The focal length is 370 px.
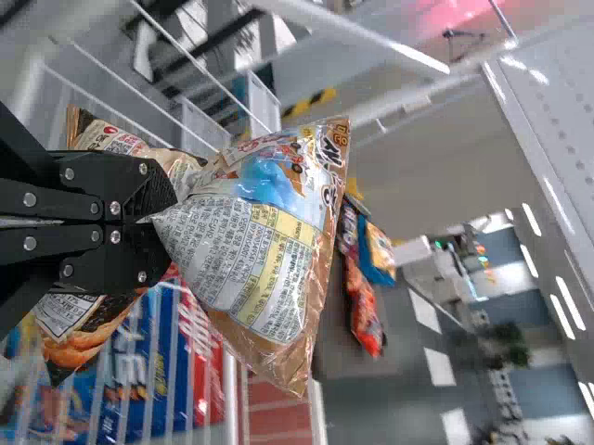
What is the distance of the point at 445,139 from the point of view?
153.9 centimetres

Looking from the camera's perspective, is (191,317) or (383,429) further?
(383,429)

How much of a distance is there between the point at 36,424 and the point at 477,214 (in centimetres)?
210.0

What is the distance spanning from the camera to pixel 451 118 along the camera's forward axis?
151.4cm

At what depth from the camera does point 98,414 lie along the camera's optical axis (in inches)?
13.22

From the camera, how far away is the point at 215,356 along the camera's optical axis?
0.40 meters

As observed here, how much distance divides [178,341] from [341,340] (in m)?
0.80

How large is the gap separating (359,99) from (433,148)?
1.711ft

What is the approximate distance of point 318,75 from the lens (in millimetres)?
2105

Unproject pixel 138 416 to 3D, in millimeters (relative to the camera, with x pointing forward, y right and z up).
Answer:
(344, -154, -187)

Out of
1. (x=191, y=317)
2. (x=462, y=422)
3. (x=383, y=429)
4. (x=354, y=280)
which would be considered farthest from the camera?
(x=462, y=422)

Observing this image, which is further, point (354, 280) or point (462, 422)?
point (462, 422)

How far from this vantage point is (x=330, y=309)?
1113 millimetres

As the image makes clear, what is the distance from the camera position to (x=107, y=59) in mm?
1694

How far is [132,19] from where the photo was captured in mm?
1942

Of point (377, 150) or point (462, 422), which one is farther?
point (462, 422)

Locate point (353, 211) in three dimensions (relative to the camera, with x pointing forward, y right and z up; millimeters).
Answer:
(1462, 207, 34)

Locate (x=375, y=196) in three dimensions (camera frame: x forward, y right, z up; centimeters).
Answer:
(176.9, 35.8, 11.8)

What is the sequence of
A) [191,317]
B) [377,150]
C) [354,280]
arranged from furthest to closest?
[377,150]
[354,280]
[191,317]

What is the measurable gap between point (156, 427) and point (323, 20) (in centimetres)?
40.9

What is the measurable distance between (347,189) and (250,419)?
1.39m

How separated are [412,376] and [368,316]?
12.699 feet

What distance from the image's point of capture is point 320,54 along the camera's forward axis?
2.15 metres
